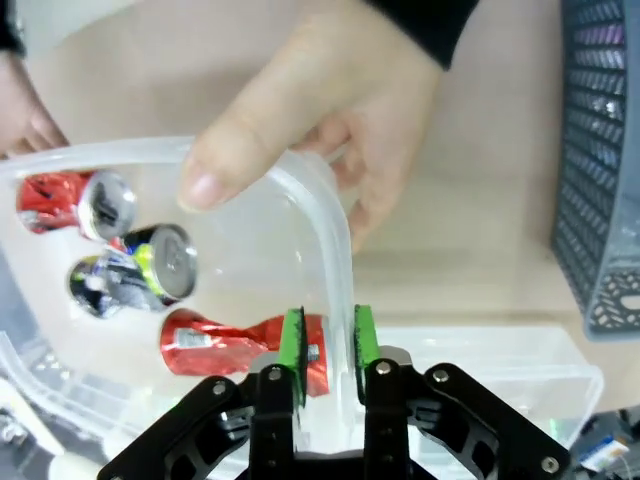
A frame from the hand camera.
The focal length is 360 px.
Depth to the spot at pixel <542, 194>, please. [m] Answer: 0.307 m
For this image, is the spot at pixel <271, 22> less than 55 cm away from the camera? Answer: yes
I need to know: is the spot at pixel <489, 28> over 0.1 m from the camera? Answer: yes
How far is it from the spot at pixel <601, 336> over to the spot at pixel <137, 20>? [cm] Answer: 52.9 cm
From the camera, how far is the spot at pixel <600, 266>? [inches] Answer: 8.1 in
